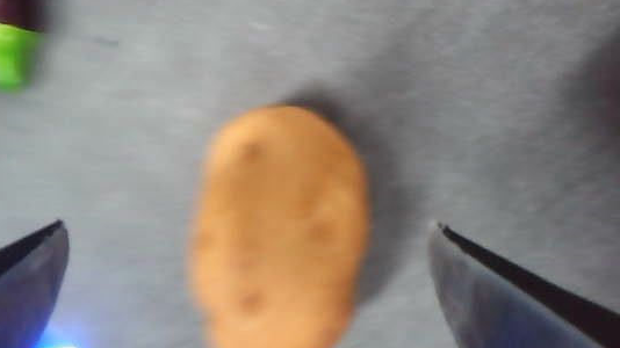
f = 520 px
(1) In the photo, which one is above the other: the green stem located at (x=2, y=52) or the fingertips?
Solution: the green stem located at (x=2, y=52)
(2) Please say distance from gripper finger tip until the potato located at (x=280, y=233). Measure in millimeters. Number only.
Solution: 46
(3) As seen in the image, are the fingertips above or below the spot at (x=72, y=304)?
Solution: above
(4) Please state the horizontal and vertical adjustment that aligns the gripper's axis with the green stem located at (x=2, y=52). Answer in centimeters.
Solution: left: 11.4, up: 2.1
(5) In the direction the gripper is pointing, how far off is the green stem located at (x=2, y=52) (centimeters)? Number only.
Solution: 12.7
